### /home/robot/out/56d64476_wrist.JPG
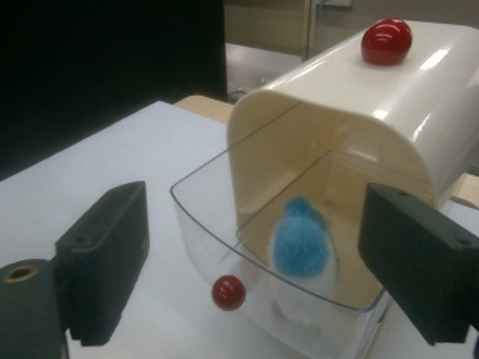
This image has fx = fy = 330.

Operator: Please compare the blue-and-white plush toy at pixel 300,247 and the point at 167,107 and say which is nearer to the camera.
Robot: the blue-and-white plush toy at pixel 300,247
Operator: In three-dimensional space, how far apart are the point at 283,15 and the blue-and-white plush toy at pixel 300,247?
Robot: ~1.83 m
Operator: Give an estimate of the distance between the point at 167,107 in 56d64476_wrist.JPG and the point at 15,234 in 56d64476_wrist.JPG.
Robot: ~0.36 m
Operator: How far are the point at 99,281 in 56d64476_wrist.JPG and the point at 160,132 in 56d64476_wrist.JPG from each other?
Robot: ~0.53 m
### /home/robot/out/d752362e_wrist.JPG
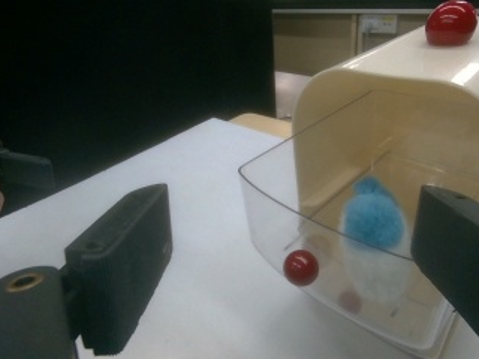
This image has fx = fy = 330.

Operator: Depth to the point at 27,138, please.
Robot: ~0.76 m
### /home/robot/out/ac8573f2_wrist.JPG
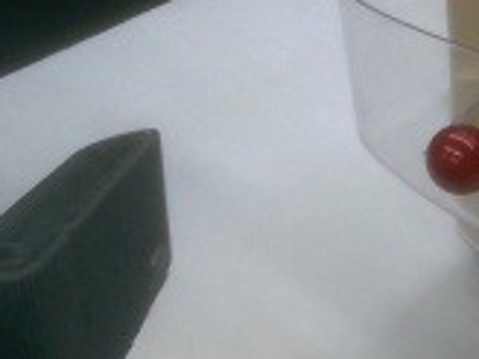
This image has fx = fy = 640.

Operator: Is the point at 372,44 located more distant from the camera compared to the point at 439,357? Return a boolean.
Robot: false
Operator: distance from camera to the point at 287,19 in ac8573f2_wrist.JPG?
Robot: ~0.54 m
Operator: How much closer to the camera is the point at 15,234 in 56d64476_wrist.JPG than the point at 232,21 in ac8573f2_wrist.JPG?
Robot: 0.16 m
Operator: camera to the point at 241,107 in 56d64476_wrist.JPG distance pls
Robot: ~0.20 m
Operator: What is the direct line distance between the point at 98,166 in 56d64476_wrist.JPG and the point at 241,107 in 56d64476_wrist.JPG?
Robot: ~0.38 m
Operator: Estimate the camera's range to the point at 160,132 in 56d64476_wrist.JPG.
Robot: ~0.57 m
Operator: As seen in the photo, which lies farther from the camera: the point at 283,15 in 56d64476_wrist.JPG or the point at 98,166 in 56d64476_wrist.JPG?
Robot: the point at 283,15 in 56d64476_wrist.JPG
